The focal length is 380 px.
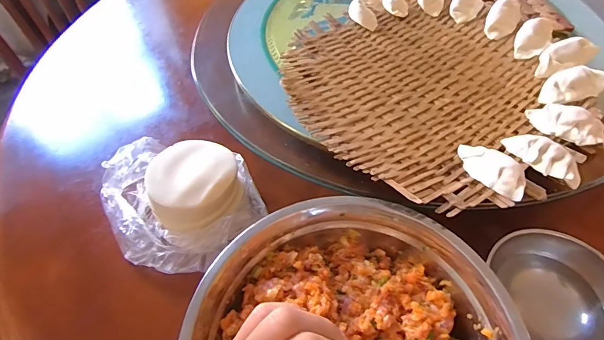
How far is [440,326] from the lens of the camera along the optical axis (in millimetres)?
303

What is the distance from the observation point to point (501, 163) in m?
0.351

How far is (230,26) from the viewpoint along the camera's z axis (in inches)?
23.26

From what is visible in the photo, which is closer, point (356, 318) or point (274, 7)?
point (356, 318)

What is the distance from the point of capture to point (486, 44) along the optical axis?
20.14 inches

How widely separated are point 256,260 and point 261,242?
18 millimetres

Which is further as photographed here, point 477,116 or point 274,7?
point 274,7

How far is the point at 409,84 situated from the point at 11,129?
20.89 inches

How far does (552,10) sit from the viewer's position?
0.566 meters

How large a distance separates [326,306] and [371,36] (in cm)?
38.9

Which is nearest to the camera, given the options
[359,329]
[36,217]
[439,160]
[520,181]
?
[359,329]

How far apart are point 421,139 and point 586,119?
17.1 centimetres

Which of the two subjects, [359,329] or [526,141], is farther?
[526,141]

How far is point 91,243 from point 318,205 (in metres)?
0.250

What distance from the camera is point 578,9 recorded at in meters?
0.575

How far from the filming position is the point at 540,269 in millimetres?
327

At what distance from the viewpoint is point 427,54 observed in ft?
1.684

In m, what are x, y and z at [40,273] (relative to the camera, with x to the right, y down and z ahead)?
(-0.262, 0.103, 0.390)

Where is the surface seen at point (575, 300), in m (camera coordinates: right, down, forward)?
(0.227, 0.108, 0.314)

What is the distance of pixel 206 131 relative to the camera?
512 mm

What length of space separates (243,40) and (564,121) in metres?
0.432

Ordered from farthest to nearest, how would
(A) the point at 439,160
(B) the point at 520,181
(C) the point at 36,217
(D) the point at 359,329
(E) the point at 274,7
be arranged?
(E) the point at 274,7
(C) the point at 36,217
(A) the point at 439,160
(B) the point at 520,181
(D) the point at 359,329

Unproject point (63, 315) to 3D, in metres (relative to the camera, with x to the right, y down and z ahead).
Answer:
(-0.223, 0.135, 0.363)
